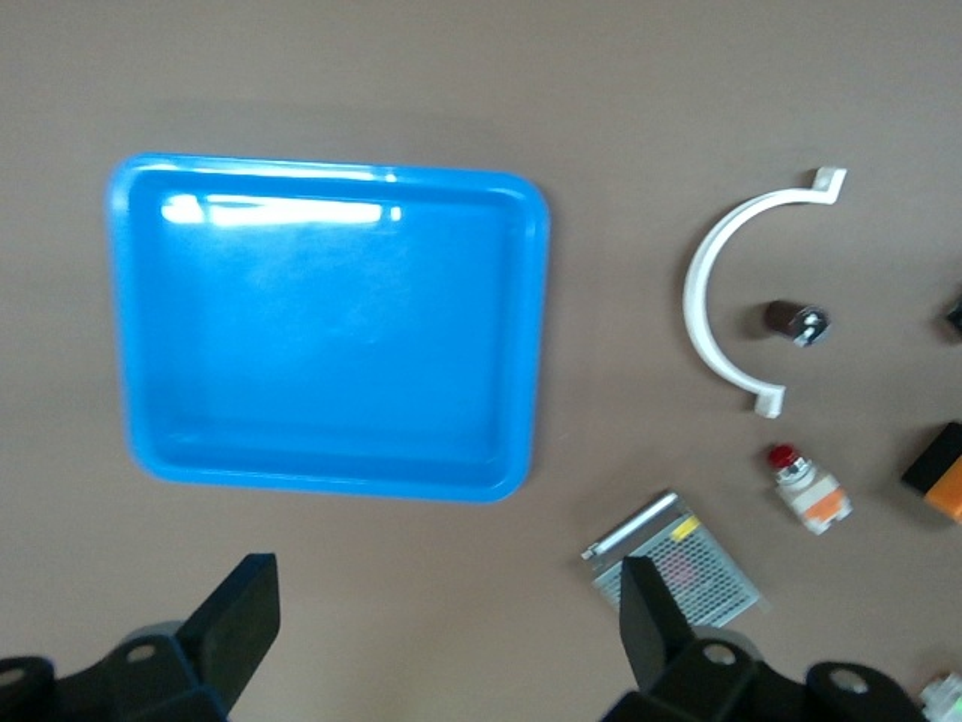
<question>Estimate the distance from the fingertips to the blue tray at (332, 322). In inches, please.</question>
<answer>14.0 inches</answer>
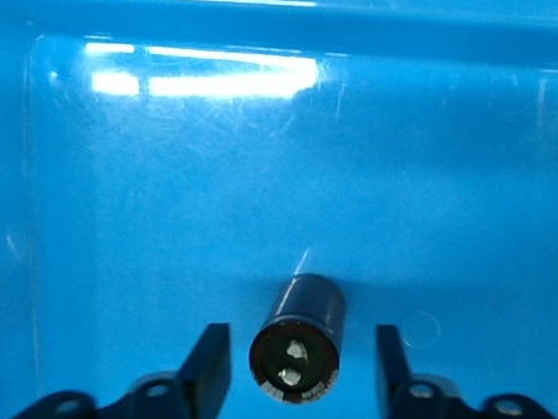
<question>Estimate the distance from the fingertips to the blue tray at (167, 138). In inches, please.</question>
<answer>4.1 inches</answer>
